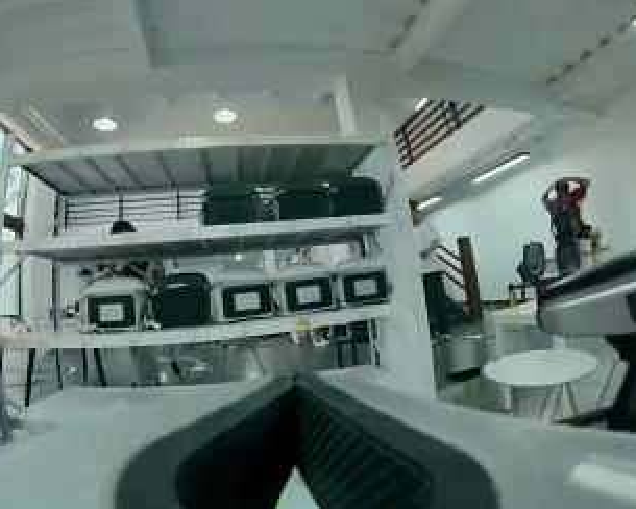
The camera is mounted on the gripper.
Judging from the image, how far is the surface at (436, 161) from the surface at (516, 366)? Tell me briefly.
The distance is about 4.61 m.

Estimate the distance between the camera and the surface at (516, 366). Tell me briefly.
Close to 1.29 m.

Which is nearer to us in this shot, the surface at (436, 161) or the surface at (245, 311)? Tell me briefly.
That's the surface at (245, 311).

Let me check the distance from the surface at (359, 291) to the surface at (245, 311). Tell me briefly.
Looks like 0.57 m.

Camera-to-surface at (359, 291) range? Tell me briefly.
1.57 m, roughly.

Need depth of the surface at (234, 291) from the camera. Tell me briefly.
The surface at (234, 291) sits about 1.42 m away.

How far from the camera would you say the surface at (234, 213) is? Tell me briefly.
I'd say 1.42 m.

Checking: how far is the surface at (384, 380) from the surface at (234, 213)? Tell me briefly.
roughly 1.16 m

